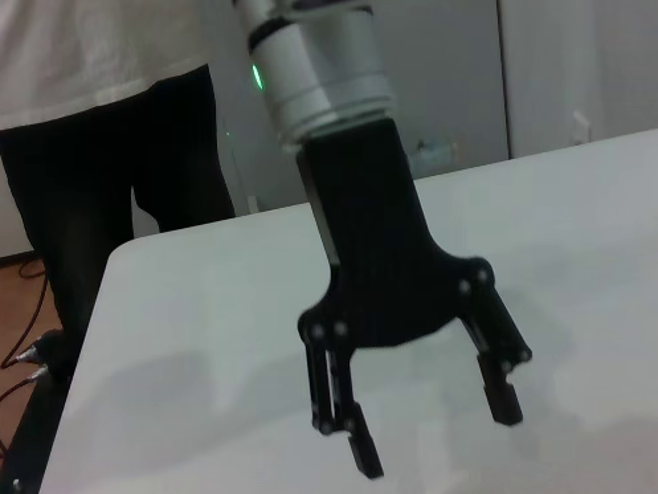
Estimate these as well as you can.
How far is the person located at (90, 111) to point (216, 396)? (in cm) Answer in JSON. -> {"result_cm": 75.6}
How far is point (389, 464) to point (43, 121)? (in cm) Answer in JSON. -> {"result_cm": 85.9}
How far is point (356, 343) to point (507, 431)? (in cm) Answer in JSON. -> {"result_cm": 16.1}
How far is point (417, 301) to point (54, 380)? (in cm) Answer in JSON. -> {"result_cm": 154.3}
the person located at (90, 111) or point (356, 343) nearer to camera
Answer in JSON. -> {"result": "point (356, 343)"}
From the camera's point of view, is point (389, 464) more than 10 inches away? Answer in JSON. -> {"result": true}
